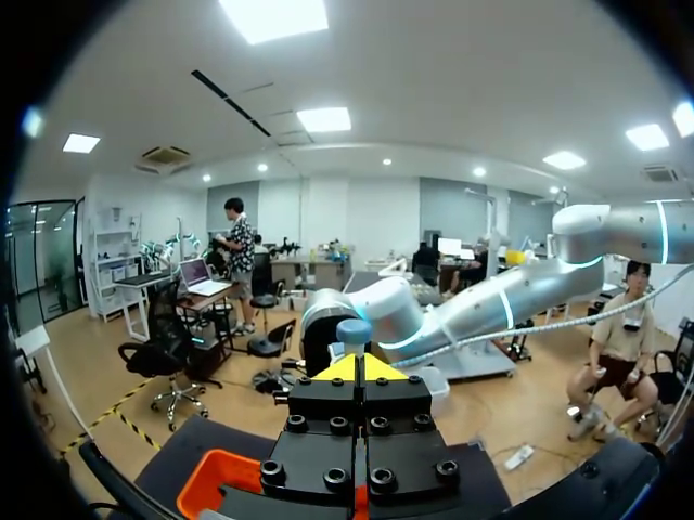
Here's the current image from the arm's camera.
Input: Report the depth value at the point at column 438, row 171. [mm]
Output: The z-distance from the camera to the point at column 438, row 171 is 4156 mm.
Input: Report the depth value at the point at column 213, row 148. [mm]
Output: The z-distance from the camera to the point at column 213, row 148 is 2690 mm.
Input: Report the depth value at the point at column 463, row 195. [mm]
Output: The z-distance from the camera to the point at column 463, row 195 is 4707 mm.
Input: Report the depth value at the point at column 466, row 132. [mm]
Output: The z-distance from the camera to the point at column 466, row 132 is 2415 mm.
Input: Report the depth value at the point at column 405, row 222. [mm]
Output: The z-distance from the camera to the point at column 405, row 222 is 4830 mm.
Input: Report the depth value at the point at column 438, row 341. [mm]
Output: The z-distance from the camera to the point at column 438, row 341 is 352 mm.
